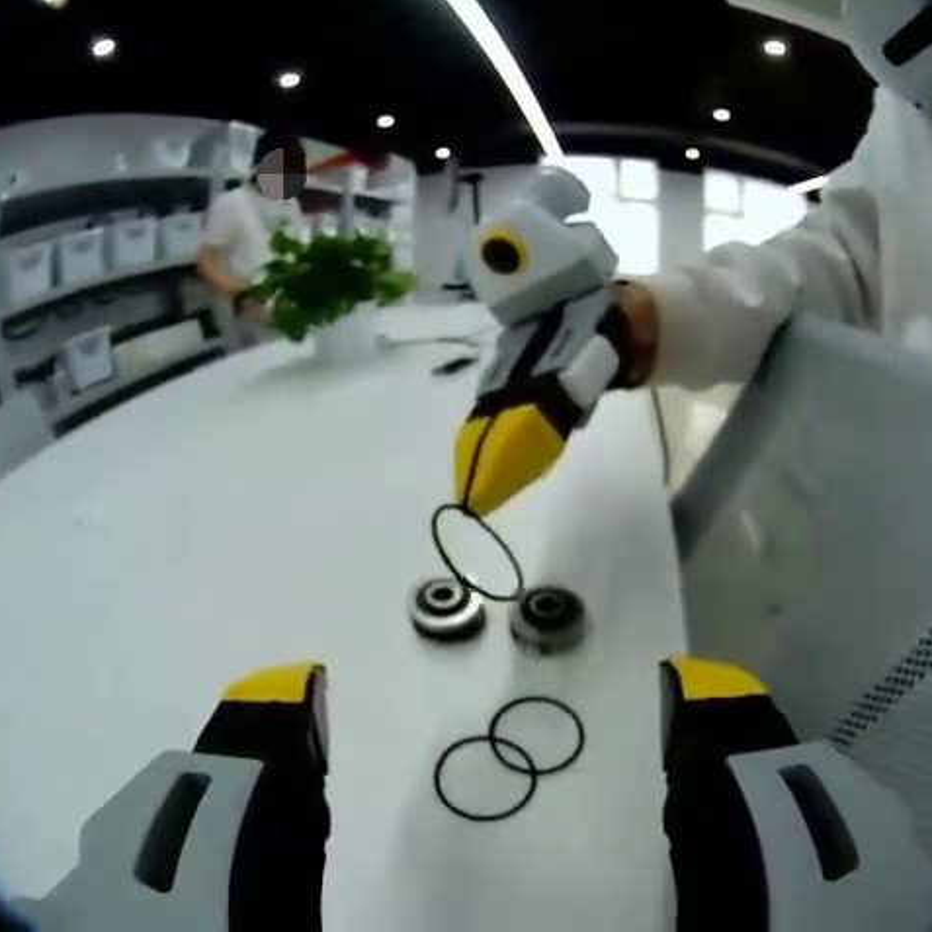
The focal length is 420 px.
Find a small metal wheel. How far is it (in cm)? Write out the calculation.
Location: (446, 614)
Edges: (409, 609), (483, 609)
Apparent size = 483 − 409 = 74 px
True size ≈ 4.0 cm
Depth = focal length × true size ÷ apparent size = 420 × 4.0 ÷ 74 = 22.7 cm
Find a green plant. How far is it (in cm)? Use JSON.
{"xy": [315, 282], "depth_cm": 70.3}
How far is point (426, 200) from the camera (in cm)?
408.7
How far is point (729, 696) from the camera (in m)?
0.076
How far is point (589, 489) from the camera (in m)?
0.356
